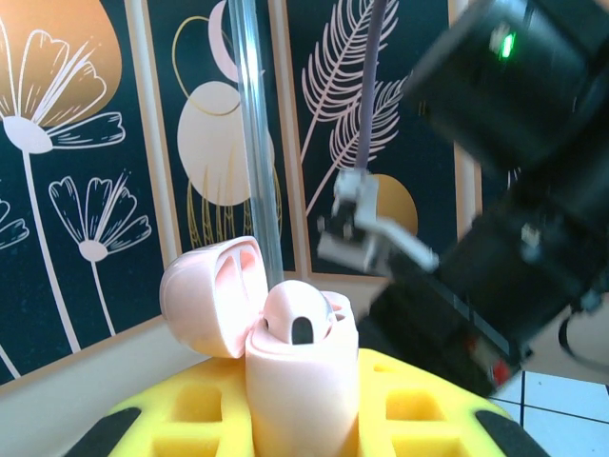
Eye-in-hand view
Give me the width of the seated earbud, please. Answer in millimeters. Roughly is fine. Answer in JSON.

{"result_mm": 13}

